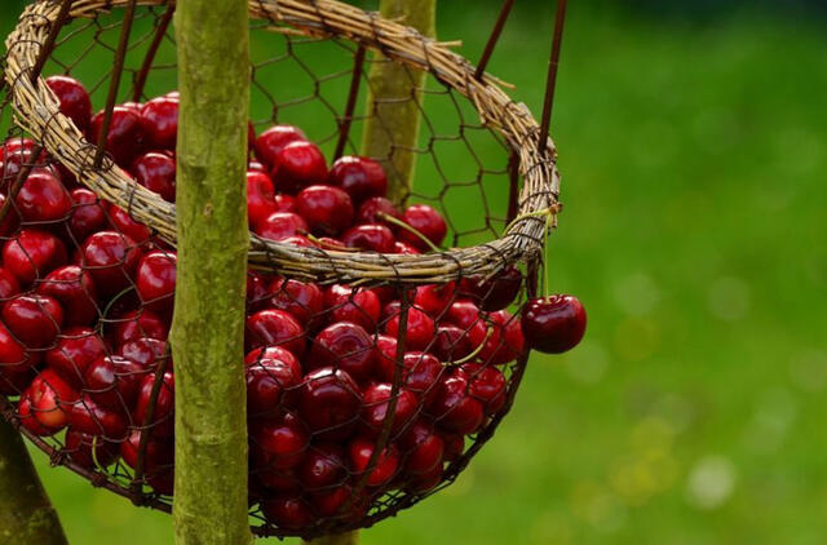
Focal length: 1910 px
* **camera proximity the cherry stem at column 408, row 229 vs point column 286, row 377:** point column 286, row 377
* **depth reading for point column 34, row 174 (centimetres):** 67.4
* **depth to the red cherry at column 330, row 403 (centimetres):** 64.3
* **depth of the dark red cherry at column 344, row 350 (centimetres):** 65.9
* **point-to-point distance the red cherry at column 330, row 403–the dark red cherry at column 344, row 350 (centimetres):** 2.3
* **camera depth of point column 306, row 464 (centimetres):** 65.0
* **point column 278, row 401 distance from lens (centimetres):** 63.8
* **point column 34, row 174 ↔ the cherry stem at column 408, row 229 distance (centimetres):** 15.9
